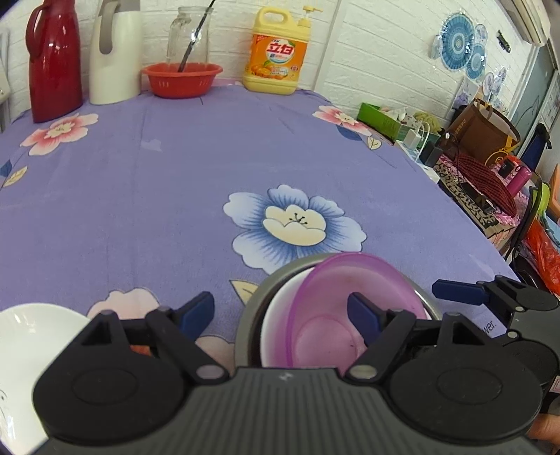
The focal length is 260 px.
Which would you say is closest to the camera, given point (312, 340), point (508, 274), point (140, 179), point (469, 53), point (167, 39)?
point (312, 340)

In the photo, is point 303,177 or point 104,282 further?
point 303,177

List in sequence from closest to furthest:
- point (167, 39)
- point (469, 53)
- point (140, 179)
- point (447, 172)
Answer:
point (140, 179), point (167, 39), point (447, 172), point (469, 53)

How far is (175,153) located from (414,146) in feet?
2.170

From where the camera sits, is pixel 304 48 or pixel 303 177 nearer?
pixel 303 177

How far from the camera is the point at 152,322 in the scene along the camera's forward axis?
0.082 meters

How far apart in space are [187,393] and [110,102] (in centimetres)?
57.9

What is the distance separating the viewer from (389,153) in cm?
45.5

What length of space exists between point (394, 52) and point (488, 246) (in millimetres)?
803

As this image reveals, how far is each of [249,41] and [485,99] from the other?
4.734 ft

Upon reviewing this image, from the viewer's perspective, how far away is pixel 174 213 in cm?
22.7

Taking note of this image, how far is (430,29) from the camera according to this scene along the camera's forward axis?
68.3 cm

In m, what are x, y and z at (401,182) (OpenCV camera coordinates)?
(0.181, -0.081, 0.387)

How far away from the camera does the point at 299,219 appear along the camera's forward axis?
10.32 inches

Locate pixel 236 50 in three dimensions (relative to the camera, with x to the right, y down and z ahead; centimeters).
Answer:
(-14.2, -48.9, 56.8)

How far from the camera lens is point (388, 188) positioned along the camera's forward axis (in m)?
0.356

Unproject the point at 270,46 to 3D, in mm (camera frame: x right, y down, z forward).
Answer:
(-45, -443, 507)

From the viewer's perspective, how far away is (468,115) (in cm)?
77.3

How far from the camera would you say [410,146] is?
2.264 ft

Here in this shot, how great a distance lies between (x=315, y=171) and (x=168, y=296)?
24.6cm

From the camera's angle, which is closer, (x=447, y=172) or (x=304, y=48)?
(x=304, y=48)

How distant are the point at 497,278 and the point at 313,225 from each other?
19.2 cm

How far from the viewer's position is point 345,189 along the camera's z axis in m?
0.325
